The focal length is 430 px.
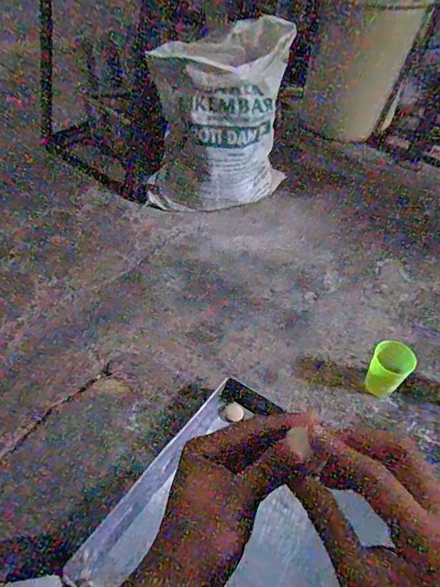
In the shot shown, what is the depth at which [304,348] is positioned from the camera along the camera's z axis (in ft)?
3.111

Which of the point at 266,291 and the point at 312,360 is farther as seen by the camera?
the point at 266,291

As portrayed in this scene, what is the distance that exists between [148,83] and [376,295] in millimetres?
782

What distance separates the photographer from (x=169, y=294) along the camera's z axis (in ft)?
3.354

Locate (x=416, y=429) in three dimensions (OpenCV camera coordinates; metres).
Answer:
(0.384, 0.267, 0.833)

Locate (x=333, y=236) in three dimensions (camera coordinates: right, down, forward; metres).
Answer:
(0.323, -0.163, 1.204)

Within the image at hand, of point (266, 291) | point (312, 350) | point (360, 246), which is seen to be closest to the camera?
point (312, 350)

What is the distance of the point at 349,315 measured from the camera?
3.327 feet

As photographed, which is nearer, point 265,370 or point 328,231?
point 265,370

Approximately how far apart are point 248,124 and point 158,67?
255mm

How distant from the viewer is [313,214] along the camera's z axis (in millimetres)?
1267

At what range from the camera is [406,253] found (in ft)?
3.810

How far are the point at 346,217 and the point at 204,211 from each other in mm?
416

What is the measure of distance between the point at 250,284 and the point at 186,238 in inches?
9.47

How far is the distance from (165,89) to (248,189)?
34.7 cm

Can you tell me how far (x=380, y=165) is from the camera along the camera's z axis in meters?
1.394

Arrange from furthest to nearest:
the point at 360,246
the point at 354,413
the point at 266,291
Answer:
the point at 360,246
the point at 266,291
the point at 354,413

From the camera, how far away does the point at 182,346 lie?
93.2cm

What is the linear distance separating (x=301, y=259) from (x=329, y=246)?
10.2 cm

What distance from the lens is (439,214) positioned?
50.19 inches

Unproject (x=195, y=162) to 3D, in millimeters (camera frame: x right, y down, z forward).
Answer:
(-67, -356, 1155)

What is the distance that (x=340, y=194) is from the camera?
131.2cm
